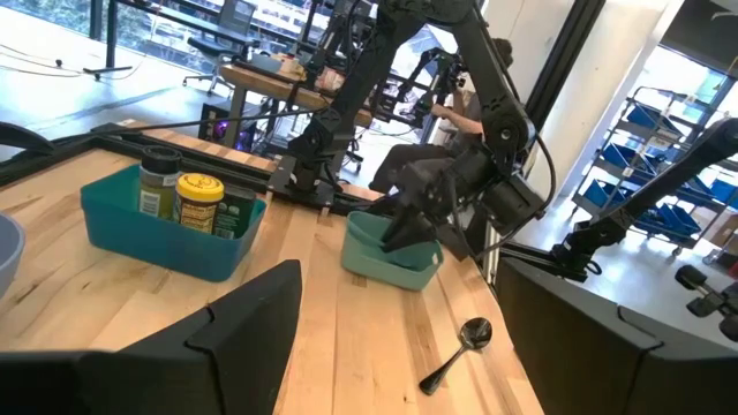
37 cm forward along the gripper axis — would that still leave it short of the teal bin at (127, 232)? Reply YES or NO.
NO
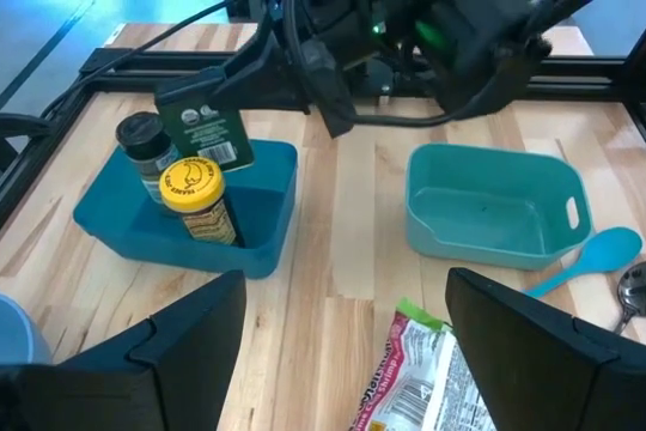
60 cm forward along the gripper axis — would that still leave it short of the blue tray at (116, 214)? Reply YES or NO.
NO
